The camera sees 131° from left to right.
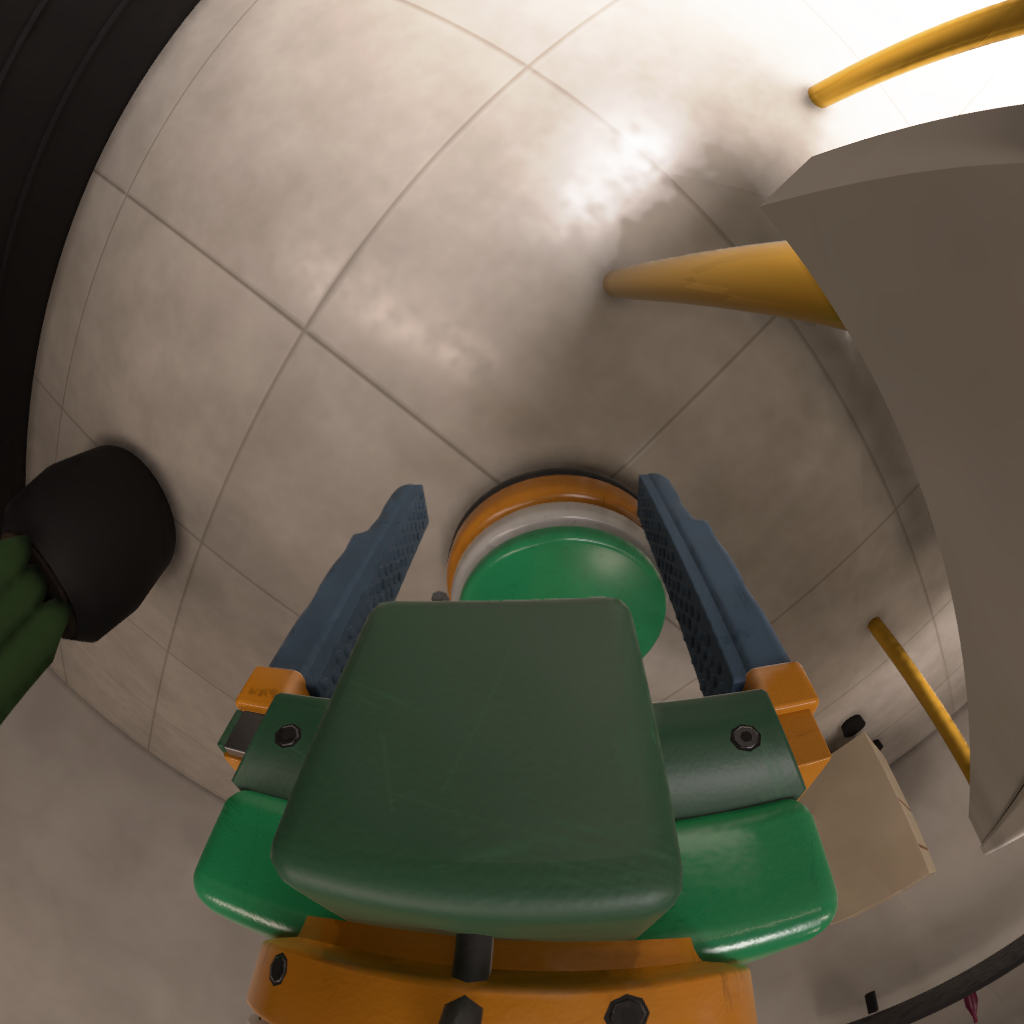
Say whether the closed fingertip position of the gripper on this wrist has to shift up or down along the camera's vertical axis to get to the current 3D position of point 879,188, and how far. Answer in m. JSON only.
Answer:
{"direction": "up", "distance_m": 0.047}

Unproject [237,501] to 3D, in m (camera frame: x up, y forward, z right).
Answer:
(0.023, 0.855, -0.603)

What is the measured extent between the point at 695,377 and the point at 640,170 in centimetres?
36.9

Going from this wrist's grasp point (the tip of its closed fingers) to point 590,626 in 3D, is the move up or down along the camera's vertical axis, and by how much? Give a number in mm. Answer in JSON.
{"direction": "down", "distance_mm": 17}

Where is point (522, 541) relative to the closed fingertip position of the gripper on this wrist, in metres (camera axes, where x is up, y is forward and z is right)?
(-0.048, 0.481, 0.008)

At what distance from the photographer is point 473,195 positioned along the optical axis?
582mm

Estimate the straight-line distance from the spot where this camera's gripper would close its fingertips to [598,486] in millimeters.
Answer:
567

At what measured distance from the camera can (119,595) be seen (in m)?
0.683

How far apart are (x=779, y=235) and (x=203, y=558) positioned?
4.670 ft

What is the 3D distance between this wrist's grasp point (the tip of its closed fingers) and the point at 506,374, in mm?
599

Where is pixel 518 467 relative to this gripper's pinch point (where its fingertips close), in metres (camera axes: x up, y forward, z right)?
(0.075, 0.633, 0.005)

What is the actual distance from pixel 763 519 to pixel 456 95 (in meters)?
0.981

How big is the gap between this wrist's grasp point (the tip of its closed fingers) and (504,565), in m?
0.500

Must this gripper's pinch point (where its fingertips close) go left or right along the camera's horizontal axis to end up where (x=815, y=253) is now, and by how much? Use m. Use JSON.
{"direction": "right", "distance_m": 0.064}

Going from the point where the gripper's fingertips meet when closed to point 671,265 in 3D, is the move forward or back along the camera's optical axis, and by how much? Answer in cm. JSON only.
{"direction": "forward", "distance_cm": 15.9}

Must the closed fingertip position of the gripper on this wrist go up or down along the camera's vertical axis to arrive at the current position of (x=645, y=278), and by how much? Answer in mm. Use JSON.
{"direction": "up", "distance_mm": 235}

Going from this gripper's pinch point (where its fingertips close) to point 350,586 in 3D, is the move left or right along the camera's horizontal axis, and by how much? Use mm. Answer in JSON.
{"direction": "left", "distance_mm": 49}

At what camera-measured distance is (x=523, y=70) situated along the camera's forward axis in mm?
468

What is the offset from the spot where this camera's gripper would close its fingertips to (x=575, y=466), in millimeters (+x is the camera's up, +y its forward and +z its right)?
(77, 628, 107)

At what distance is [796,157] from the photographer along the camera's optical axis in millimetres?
495
